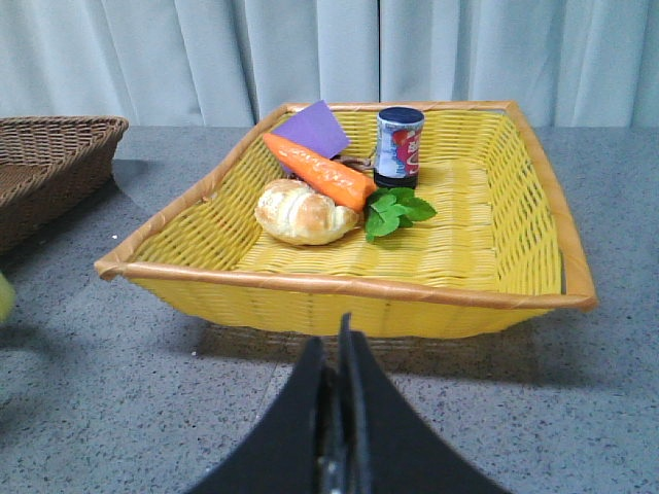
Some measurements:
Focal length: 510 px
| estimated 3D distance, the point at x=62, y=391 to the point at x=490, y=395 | 10.8 inches. |
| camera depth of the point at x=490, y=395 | 12.2 inches. |
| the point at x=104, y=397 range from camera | 13.0 inches. |
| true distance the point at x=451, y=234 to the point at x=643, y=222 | 7.2 inches. |
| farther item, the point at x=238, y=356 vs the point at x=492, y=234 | The point at x=492, y=234. |
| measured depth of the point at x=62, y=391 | 13.3 inches. |
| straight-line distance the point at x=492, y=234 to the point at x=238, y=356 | 9.7 inches. |
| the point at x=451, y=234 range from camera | 18.1 inches. |
